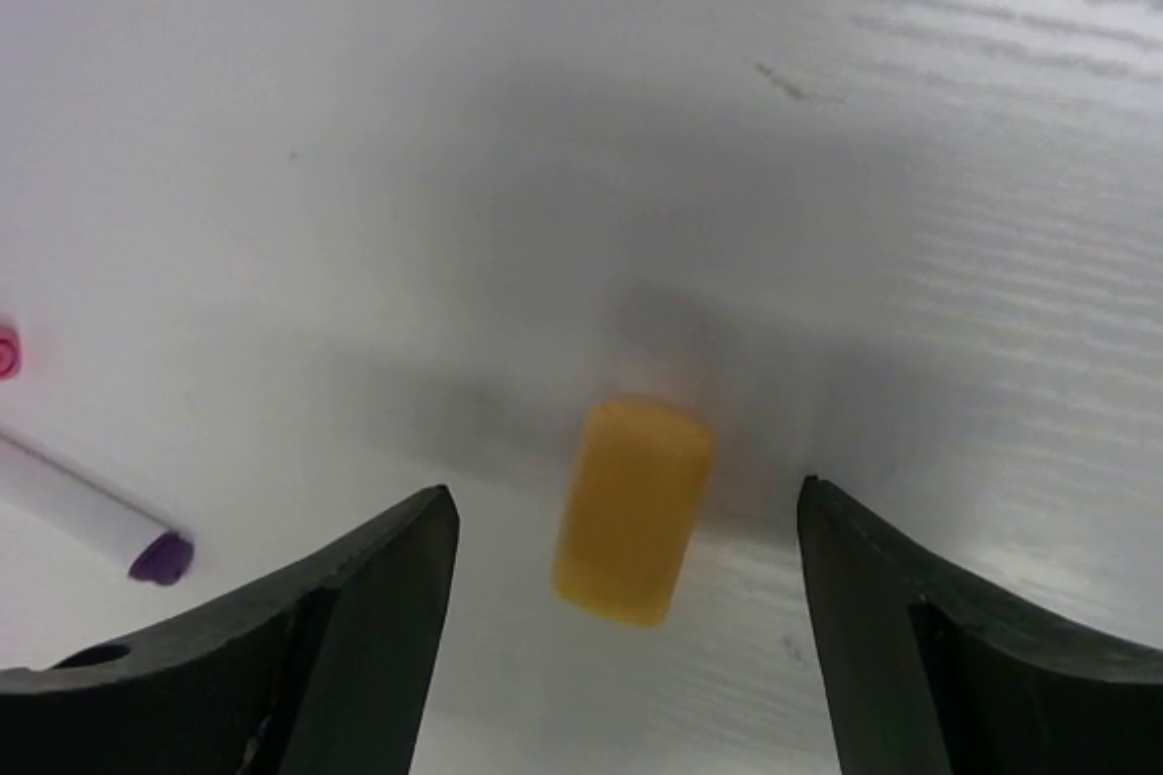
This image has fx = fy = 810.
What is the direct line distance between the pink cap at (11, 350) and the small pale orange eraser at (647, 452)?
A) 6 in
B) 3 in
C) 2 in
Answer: A
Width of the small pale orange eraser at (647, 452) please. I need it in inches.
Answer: 1 in
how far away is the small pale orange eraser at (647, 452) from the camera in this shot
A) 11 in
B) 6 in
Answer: B
